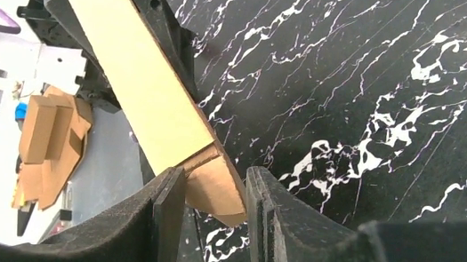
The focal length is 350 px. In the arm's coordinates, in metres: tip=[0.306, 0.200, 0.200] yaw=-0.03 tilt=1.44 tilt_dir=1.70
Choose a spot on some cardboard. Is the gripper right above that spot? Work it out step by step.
Cardboard: at (173, 131)
Where the gripper would land: (215, 173)
Offset right in the picture ≈ -0.012 m
Offset up in the picture ≈ 0.020 m
Picture right, in the arm's axes = (cos(yaw), sin(yaw)) = (cos(-0.03), sin(-0.03)) = (1.000, -0.030)
Picture up, in the arm's axes = (-sin(yaw), cos(yaw)) = (0.030, 1.000)
Move = offset right * picture right + offset up * picture up = -0.012 * (1.000, -0.030) + 0.020 * (0.030, 1.000) = (-0.011, 0.020) m
Target = tip + move = (0.306, 0.200) + (-0.011, 0.020) = (0.295, 0.220) m
Distance to move = sqrt((-0.011)^2 + 0.020^2) = 0.023 m
Lined up (within 0.02 m)? 0.023 >= 0.02, so no
